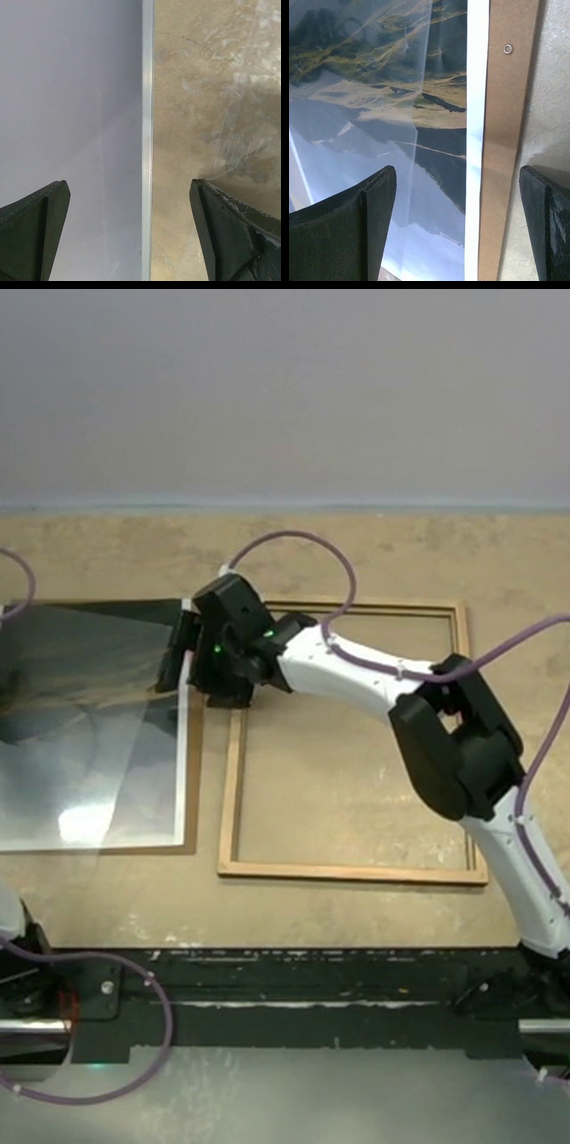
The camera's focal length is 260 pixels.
What distance is there between the point at column 508, row 171 and the brown backing board near column 503, row 117? Round it. Answer: 4 cm
Guess how far the point at column 486, row 215 is from the lens. Round it. Answer: 18 cm
distance from camera to the point at column 550, row 40? Round it. Answer: 11 cm
Find the depth of the brown backing board near column 503, row 117. Round it. Answer: 14 cm
